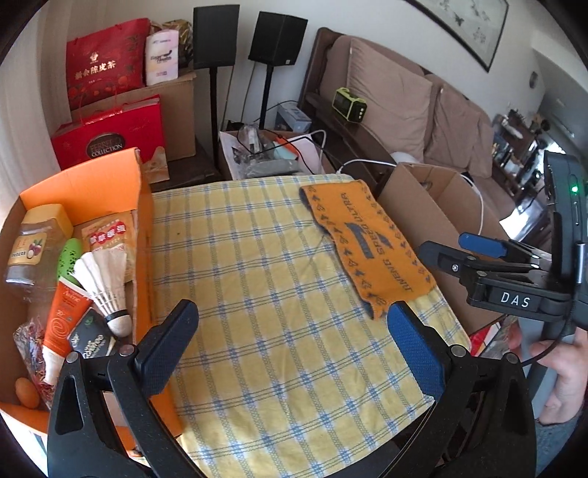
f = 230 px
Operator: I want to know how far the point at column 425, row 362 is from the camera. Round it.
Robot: I'd say 0.07 m.
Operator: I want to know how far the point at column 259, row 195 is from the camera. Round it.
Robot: I'd say 0.34 m.
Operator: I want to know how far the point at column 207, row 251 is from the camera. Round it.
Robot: I'd say 0.26 m.
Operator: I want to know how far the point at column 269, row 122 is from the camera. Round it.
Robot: I'd say 1.04 m.
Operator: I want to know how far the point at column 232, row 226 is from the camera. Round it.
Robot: I'd say 0.29 m.
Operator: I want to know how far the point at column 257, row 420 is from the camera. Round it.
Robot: I'd say 0.15 m.
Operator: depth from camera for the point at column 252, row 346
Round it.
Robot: Looks like 0.20 m.
